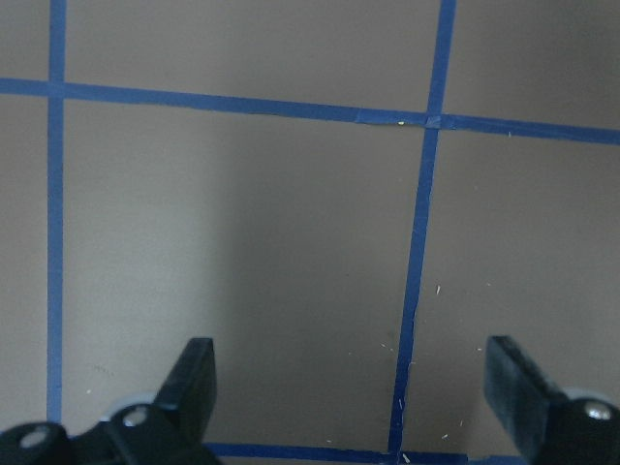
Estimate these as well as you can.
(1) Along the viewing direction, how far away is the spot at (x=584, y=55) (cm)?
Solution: 29.9 cm or so.
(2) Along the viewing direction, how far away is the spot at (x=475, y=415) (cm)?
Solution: 32.7 cm or so.
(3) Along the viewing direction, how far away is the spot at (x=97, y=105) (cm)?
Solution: 29.2 cm or so.
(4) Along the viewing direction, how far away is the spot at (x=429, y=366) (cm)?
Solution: 32.1 cm or so.
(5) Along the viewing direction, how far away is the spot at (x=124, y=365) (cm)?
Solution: 31.3 cm or so.
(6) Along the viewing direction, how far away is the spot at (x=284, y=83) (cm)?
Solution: 29.5 cm or so.
